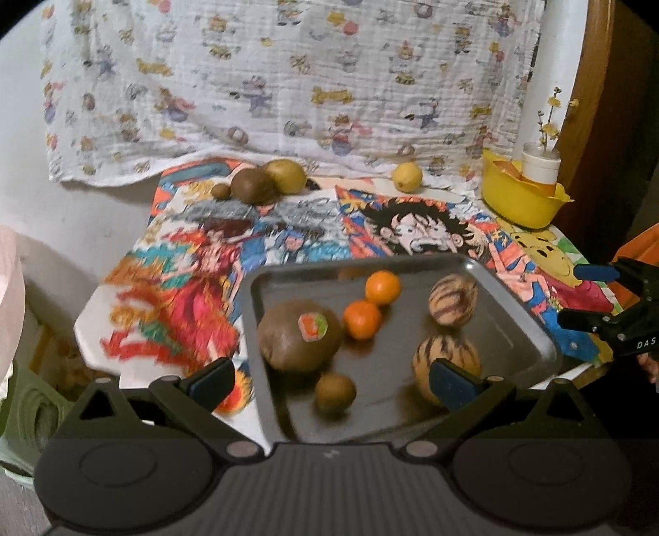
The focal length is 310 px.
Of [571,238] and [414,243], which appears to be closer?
[414,243]

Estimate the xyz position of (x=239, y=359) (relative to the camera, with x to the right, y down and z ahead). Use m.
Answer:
(-0.076, 0.060, 0.234)

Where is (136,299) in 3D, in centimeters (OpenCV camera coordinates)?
(-16.6, 1.2, 21.9)

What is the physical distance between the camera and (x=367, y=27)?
367 millimetres

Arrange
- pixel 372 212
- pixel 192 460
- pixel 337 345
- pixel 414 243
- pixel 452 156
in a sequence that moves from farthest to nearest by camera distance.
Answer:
pixel 452 156
pixel 372 212
pixel 414 243
pixel 337 345
pixel 192 460

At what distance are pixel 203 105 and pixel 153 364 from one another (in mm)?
437

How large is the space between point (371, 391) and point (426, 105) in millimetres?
508

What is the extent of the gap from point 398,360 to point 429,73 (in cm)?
49.5

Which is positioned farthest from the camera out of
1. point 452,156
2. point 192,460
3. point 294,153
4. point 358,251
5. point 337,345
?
point 452,156

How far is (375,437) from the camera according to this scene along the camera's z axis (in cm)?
19.0

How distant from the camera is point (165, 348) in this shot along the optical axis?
0.651 ft

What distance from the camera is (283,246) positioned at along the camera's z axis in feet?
1.152

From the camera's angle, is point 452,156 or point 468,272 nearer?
point 468,272

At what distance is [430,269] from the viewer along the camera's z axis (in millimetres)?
365

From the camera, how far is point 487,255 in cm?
40.9

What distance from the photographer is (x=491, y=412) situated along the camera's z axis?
0.239 ft

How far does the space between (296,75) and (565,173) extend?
1.946 ft

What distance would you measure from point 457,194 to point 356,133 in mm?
253

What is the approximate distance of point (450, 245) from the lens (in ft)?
1.372

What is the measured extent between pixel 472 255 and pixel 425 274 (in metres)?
0.113

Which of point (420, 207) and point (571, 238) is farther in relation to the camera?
point (571, 238)

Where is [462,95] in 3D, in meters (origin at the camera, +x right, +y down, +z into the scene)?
(0.251, -0.367, 0.467)

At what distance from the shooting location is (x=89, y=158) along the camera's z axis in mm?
405
